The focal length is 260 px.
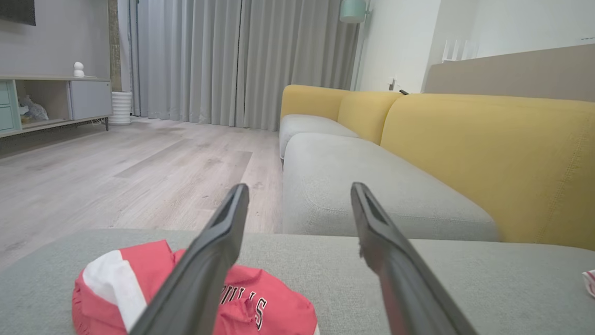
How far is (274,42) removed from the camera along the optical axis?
3.35 m

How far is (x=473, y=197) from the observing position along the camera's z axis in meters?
0.83

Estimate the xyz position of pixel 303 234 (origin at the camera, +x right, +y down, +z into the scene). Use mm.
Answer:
(15, 168, 643)

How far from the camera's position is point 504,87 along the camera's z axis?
1.13 m

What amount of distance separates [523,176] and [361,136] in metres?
1.31

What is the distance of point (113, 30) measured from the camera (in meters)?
2.55

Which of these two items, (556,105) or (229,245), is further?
(556,105)

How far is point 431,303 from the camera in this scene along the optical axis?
2.36 inches

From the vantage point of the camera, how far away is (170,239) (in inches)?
14.98

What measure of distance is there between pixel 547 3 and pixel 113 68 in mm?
3483

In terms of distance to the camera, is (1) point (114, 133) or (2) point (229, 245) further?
(1) point (114, 133)

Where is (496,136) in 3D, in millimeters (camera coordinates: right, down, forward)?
(617, -95, 782)

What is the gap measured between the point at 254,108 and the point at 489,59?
9.145ft

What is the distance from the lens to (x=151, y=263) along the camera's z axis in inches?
8.57

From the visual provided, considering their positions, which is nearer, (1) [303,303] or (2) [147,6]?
(1) [303,303]

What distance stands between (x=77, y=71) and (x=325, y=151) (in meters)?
2.47

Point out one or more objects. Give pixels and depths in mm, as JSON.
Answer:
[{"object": "garment", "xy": [276, 296], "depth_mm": 243}]

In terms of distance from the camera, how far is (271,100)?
11.621ft
